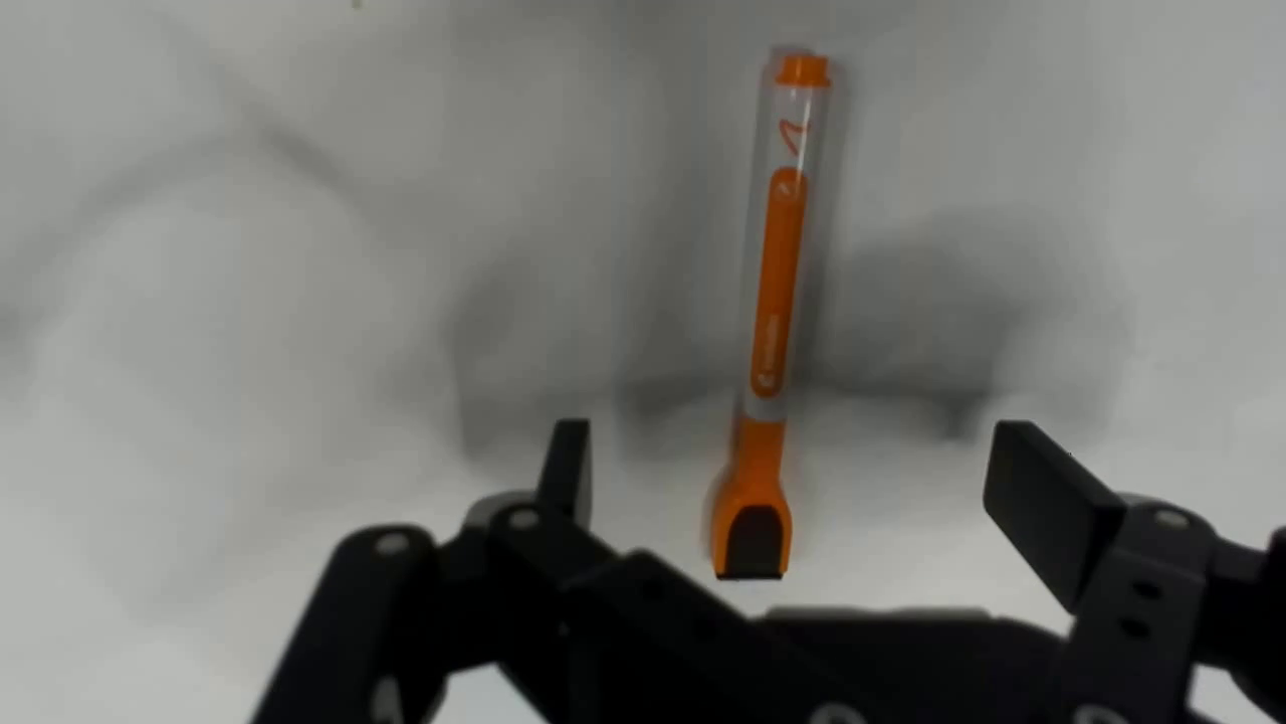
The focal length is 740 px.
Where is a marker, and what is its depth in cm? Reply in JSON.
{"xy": [752, 511], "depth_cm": 17.5}
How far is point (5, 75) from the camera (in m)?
0.134
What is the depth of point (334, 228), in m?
0.149
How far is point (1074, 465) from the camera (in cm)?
13.3
